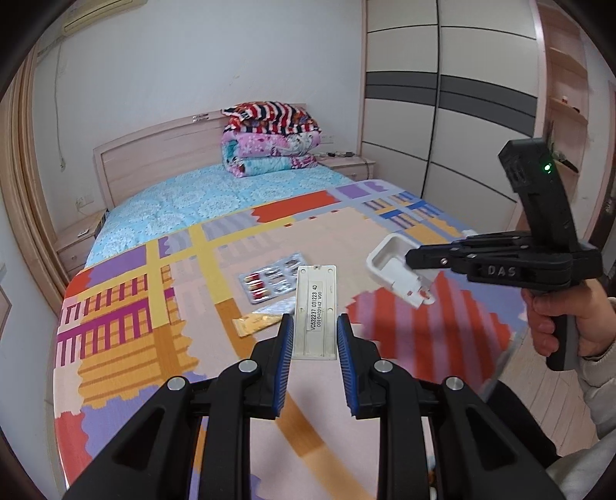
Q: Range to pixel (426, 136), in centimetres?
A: 159.8
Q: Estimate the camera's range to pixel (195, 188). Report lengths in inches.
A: 52.4
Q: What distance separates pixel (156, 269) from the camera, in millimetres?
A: 311
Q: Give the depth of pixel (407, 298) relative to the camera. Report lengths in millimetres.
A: 188
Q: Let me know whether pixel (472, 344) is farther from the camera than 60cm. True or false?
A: False
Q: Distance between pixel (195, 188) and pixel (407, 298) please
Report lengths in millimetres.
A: 1509
